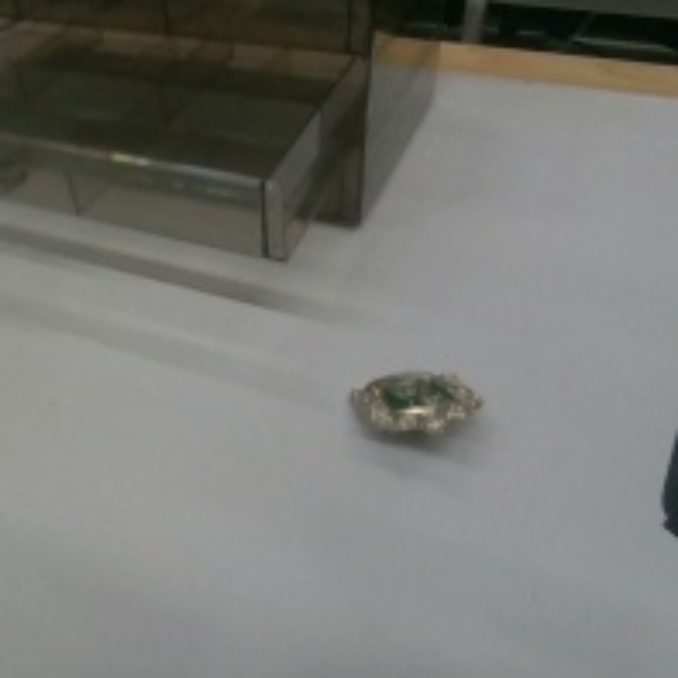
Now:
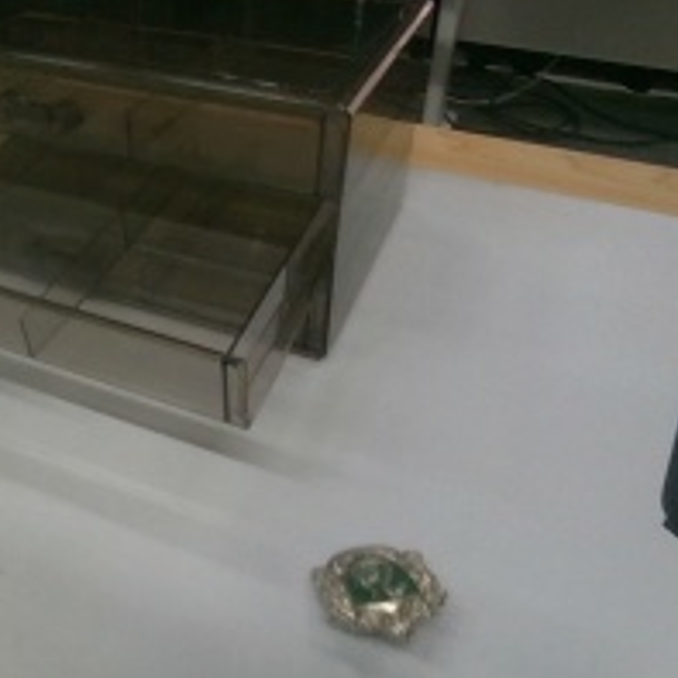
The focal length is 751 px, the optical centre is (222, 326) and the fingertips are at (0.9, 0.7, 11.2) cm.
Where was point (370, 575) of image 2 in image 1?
[407, 390]
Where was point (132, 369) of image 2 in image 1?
[175, 213]
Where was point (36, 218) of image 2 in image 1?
[80, 105]
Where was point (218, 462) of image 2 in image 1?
[259, 314]
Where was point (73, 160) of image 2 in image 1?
[114, 44]
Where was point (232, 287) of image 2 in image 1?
[268, 160]
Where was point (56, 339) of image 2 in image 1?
[102, 189]
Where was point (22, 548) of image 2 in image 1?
[72, 384]
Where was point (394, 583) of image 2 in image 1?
[430, 393]
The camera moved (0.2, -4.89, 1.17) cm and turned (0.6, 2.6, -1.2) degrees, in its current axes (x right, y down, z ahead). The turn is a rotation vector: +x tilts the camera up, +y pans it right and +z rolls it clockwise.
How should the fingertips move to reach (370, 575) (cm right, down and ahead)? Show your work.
Same point in image 1: (407, 390)
Lens distortion: small
With the camera's turn undone = (407, 390) rotated by (-0.6, -2.6, 1.2) degrees = (370, 401)
Shift in y = 401 - 575 = -174 px
Pixels from centre = 401 - 326 = 75 px
Depth = (focal length * move down - pixels from centre * move ahead) / shift = (751 * (-4.89) - 75 * 1.17) / (-174) = (-3672.39 - 87.75) / (-174) = -3760.14 / (-174) = 21.6 cm
Right of the camera = (x - centre x) * depth / focal length = (370 - 222) * 21.6 / 751 = 4.3 cm
Down from the camera = (y - centre y) * depth / focal length = (575 - 326) * 21.6 / 751 = 7.2 cm
From the fingertips = (right, down, depth) - fingertips = (4.3, 7.2, 21.6) - (0.9, 0.7, 11.2) = (3.4, 6.5, 10.4) cm
Between the fingers? no
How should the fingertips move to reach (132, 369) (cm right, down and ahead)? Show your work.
Same point in image 1: (175, 213)
Lens distortion: small
With the camera's turn undone = (175, 213) rotated by (-0.6, -2.6, 1.2) degrees = (143, 219)
Shift in y = 219 - 369 = -150 px
Pixels from centre = 219 - 326 = -107 px
Depth = (focal length * move down - pixels from centre * move ahead) / shift = (751 * (-4.89) - (-107) * 1.17) / (-150) = (-3672.39 - (-125.19)) / (-150) = -3547.2 / (-150) = 23.6 cm
Right of the camera = (x - centre x) * depth / focal length = (132 - 222) * 23.6 / 751 = -2.8 cm
Down from the camera = (y - centre y) * depth / focal length = (369 - 326) * 23.6 / 751 = 1.4 cm
From the fingertips = (right, down, depth) - fingertips = (-2.8, 1.4, 23.6) - (0.9, 0.7, 11.2) = (-3.7, 0.7, 12.4) cm
Between the fingers? no
